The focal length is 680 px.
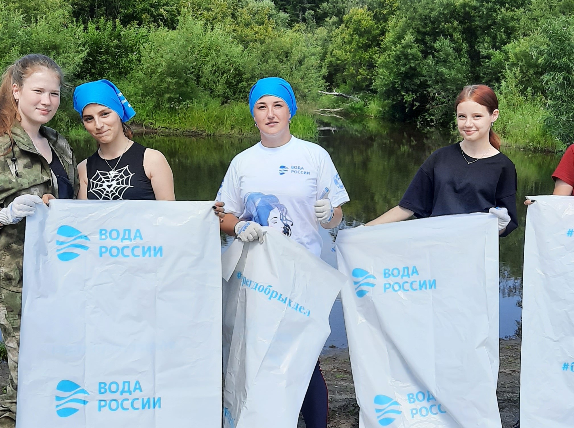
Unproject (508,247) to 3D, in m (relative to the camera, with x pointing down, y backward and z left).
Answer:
(0.51, -10.16, -3.33)

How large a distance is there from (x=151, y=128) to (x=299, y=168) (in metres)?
25.5

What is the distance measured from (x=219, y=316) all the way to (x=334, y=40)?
160 ft

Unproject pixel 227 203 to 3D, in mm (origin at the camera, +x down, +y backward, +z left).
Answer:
(-52, -3231, 282)

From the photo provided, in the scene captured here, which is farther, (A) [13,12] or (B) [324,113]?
(B) [324,113]

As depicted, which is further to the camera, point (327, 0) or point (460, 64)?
point (327, 0)

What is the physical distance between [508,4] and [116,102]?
2995cm

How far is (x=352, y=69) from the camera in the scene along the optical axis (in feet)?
153

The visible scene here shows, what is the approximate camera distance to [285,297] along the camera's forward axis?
2.96 metres

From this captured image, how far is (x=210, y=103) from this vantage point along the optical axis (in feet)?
92.6

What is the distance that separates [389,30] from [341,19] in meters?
23.0

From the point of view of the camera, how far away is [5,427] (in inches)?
110

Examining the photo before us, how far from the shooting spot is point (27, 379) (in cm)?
272

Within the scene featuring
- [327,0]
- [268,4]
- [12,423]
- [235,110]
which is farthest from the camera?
[327,0]

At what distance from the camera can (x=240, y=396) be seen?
301 centimetres

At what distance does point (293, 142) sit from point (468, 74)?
2944cm

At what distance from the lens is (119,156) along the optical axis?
10.1 feet

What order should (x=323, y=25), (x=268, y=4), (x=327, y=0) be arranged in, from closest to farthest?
(x=268, y=4), (x=323, y=25), (x=327, y=0)

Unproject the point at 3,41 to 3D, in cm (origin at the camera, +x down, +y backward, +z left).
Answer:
(-673, -2709, 1105)

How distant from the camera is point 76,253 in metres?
2.80

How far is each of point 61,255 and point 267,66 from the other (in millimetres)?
28767

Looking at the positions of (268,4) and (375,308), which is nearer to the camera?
(375,308)

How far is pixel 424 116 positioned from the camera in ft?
111
